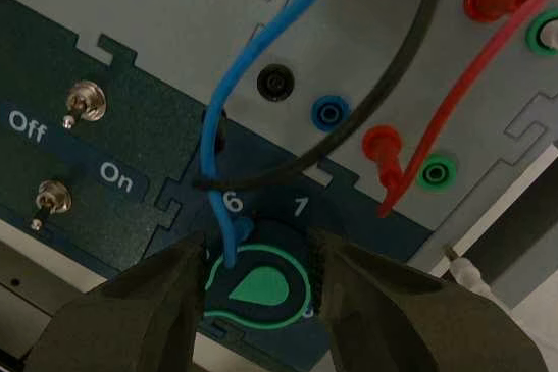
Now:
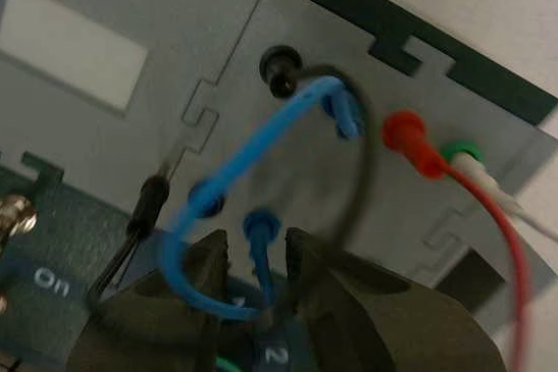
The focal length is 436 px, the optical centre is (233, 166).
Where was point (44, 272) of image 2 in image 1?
[109, 167]
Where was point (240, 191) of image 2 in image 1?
[310, 72]
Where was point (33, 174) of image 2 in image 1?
[107, 59]
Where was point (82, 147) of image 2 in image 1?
[156, 27]
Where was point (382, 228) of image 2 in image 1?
[459, 116]
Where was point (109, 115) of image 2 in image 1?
out of view
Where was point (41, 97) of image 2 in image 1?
out of view
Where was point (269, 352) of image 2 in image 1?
hidden
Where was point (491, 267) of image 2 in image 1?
out of view
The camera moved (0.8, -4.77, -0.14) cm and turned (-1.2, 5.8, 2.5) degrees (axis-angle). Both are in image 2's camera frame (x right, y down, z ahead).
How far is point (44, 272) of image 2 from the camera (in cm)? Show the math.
In image 1: (109, 167)
Lens distortion: small
Without the rotation = (109, 167) rotated by (1.2, -5.8, -2.5) degrees = (60, 164)
Shift in y = 164 - 272 = -108 px
Pixels from centre = 164 - 166 = -2 px
Depth = (focal length * move down - pixels from centre * move ahead) / shift = (436 * (-4.77) - (-2) * (-0.14)) / (-108) = (-2079.72 - 0.28) / (-108) = -2080 / (-108) = 19.3 cm
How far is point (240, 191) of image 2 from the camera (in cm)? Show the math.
In image 1: (310, 72)
Lens distortion: small
Without the rotation = (310, 72) rotated by (1.2, -5.8, -2.5) degrees = (261, 61)
Shift in y = 61 - 191 = -130 px
Pixels from centre = 61 - 166 = -105 px
Depth = (focal length * move down - pixels from centre * move ahead) / shift = (436 * (-4.77) - (-105) * (-0.14)) / (-130) = (-2079.72 - 14.7) / (-130) = -2094.42 / (-130) = 16.1 cm
